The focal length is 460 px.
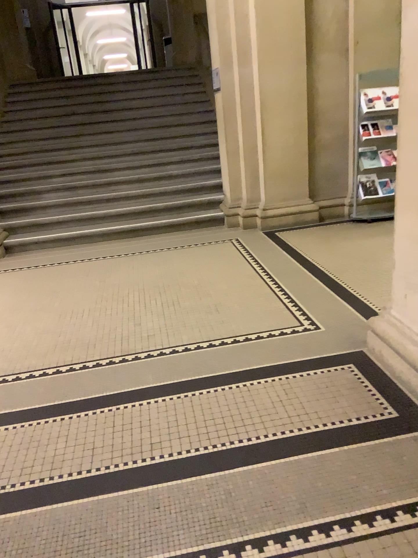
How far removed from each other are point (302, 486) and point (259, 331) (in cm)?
133

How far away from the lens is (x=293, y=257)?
4.43 metres

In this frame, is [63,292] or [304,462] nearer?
[304,462]

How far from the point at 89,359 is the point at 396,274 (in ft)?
6.18

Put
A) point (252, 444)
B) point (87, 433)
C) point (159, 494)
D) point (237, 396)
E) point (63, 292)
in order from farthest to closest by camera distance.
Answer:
point (63, 292), point (237, 396), point (87, 433), point (252, 444), point (159, 494)

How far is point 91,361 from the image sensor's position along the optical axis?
9.48 feet

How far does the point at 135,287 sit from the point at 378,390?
2.35 m

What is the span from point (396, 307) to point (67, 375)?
6.28 ft

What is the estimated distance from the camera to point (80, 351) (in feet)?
9.98

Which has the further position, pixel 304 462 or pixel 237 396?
pixel 237 396

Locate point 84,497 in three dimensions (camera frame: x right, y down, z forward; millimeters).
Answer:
(-492, 895, 1847)

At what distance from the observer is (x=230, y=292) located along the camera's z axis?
374 centimetres

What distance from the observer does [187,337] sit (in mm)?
3070

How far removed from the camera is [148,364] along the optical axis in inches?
110

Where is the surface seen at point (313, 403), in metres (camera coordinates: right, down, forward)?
(0.52, 0.64, 2.27)

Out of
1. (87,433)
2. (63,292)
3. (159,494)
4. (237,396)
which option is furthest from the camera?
(63,292)

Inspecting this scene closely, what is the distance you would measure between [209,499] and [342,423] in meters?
0.71

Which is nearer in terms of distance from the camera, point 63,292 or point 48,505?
point 48,505

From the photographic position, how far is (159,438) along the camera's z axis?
2137mm

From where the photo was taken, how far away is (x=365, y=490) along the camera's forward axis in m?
1.74

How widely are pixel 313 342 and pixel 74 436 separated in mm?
1476

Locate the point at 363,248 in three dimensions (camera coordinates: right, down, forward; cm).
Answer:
(151, -24, 450)

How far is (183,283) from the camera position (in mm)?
4043
